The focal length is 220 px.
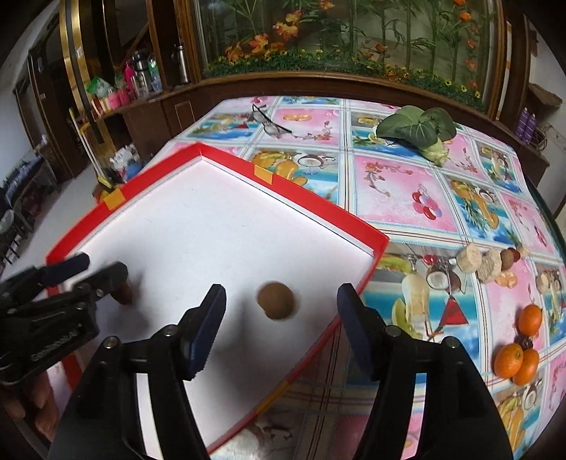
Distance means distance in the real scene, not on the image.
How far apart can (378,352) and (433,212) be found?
0.632 feet

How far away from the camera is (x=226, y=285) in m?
0.15

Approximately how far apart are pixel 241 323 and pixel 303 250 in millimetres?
73

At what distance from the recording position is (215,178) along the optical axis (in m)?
0.23

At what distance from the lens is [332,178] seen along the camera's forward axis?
0.769 ft

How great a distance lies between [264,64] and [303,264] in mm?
1138

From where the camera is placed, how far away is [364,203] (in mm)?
205

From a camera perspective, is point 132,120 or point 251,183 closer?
point 251,183

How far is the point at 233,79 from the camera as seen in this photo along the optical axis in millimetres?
910

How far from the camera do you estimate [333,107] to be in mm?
350

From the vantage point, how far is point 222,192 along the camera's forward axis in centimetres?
21.8

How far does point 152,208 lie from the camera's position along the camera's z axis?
20.7cm

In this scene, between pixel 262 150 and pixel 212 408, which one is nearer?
pixel 212 408

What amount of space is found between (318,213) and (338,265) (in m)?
0.05

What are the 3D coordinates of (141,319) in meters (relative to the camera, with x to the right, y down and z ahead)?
(-0.105, 0.064, 0.130)

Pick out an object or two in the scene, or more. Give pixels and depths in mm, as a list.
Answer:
- leafy green vegetable [417,130]: 248 mm
- flowered bench [396,187]: 221 mm
- round brown fruit [275,300]: 143 mm

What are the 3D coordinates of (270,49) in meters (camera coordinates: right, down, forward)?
(-0.048, -0.921, 0.803)

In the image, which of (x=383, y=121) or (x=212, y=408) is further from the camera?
(x=383, y=121)
